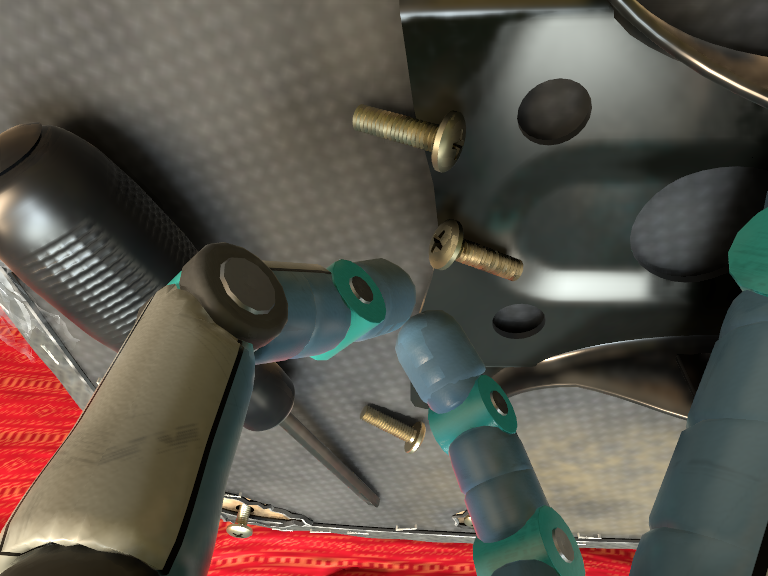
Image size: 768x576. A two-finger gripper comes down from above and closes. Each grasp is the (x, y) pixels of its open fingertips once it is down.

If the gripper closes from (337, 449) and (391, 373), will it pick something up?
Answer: No

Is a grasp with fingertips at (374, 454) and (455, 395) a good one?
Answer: Yes

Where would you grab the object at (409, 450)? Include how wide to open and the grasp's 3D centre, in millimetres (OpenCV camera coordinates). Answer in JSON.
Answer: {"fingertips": [[365, 446], [461, 403]], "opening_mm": 49, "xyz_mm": [10, 53, 220]}

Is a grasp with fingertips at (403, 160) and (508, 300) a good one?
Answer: No

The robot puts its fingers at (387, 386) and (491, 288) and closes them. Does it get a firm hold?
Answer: No

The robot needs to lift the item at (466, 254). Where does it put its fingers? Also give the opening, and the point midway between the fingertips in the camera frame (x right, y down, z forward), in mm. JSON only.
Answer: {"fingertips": [[432, 307], [499, 147]], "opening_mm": 53, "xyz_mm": [20, -13, 144]}

